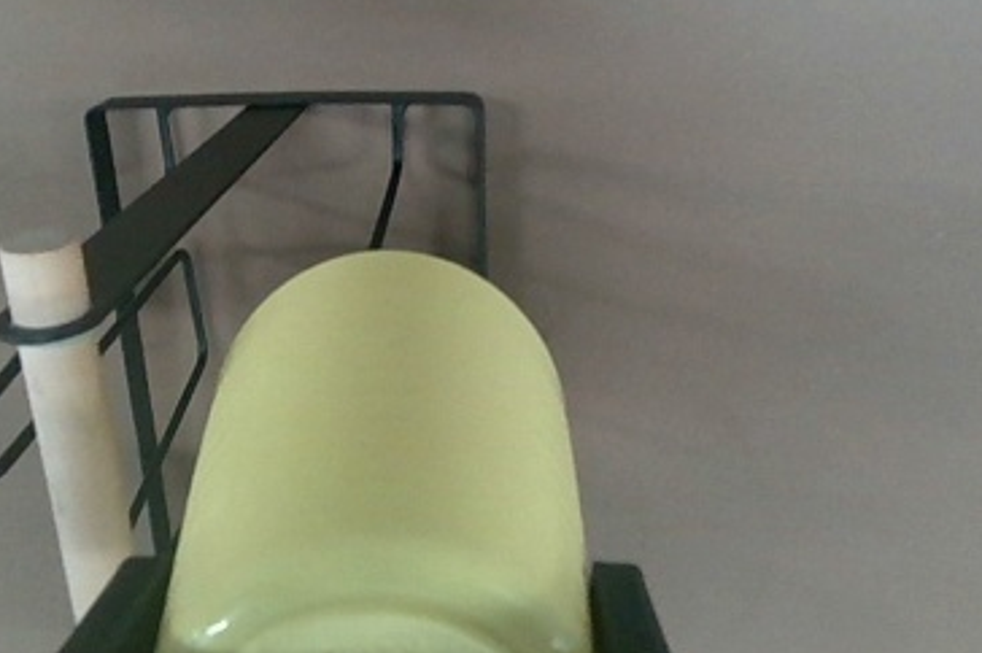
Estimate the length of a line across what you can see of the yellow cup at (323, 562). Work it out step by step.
Real span ≈ 5.9 cm
Edge pixels: (176, 562), (584, 562)
Span in the image = 584 − 176 = 408 px
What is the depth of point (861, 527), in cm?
37.7
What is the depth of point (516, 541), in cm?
14.5
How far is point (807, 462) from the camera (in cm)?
37.1
